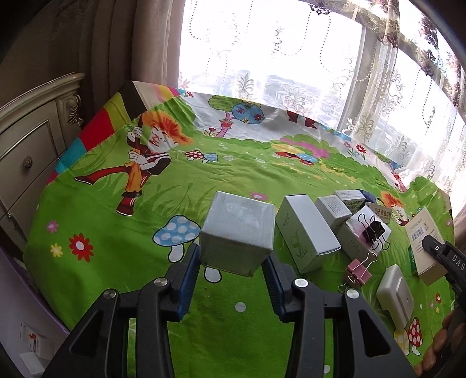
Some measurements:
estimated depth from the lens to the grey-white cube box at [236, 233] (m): 0.094
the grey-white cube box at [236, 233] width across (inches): 1.5
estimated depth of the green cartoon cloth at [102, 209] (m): 0.188
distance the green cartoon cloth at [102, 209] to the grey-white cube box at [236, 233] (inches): 7.5
